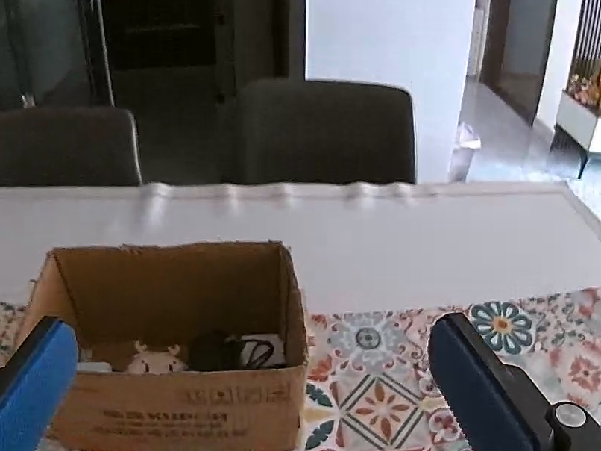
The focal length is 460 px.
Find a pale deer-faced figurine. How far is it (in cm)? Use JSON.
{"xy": [150, 362], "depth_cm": 44.1}
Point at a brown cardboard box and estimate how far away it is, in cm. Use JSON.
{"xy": [154, 295], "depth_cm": 45.9}
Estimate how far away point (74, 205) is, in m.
0.764
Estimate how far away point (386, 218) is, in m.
0.712
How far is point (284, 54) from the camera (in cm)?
157.2
